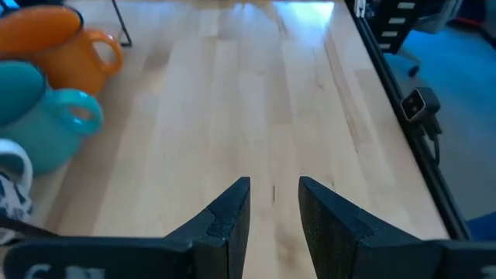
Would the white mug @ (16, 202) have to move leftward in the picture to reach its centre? No.
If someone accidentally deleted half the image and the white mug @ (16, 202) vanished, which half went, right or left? Left.
